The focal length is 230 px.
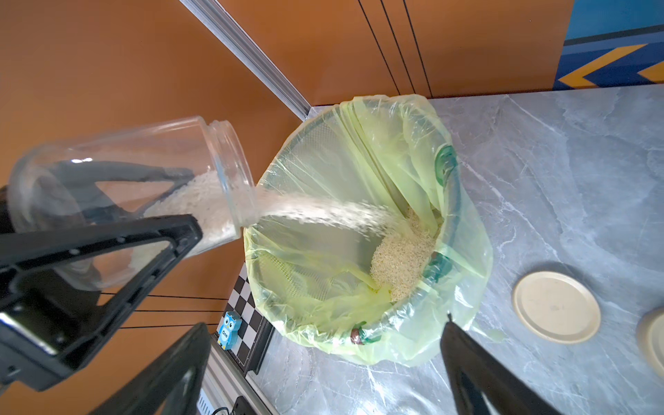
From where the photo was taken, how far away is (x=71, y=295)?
0.364ft

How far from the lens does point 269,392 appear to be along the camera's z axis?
0.51 meters

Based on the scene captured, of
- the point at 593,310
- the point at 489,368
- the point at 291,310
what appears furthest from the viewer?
the point at 593,310

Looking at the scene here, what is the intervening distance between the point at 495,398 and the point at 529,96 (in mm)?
516

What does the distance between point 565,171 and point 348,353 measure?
410mm

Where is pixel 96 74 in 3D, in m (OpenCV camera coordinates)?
(-0.427, -0.223, 0.434)

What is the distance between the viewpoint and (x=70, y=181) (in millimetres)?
119

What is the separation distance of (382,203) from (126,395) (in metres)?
0.34

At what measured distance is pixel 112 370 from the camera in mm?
542

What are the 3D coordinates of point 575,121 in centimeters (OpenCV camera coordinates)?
(39.0, -11.8, 36.1)

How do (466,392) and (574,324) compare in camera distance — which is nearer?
(466,392)

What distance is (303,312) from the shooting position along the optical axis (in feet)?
0.76

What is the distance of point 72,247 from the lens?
0.10 meters

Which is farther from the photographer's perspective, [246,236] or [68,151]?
[246,236]

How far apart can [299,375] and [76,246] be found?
503 mm

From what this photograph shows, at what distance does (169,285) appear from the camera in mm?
596

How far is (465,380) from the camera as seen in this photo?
0.270 ft

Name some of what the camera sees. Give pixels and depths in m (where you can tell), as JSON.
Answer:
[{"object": "clear jar", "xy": [126, 172]}, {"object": "bag", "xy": [402, 251], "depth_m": 0.403}]
